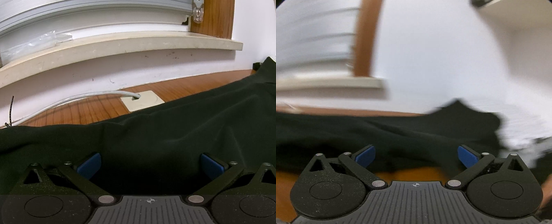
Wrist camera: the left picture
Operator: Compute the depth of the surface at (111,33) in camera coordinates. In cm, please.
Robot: 32.4 cm from the camera.
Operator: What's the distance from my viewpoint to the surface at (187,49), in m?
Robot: The depth is 0.342 m.
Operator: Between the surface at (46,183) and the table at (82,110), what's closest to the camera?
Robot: Should be the surface at (46,183).
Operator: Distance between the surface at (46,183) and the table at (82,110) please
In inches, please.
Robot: My estimate is 7.9 in.
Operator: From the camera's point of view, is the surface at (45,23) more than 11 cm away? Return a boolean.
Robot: true
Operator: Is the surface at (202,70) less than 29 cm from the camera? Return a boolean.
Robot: false
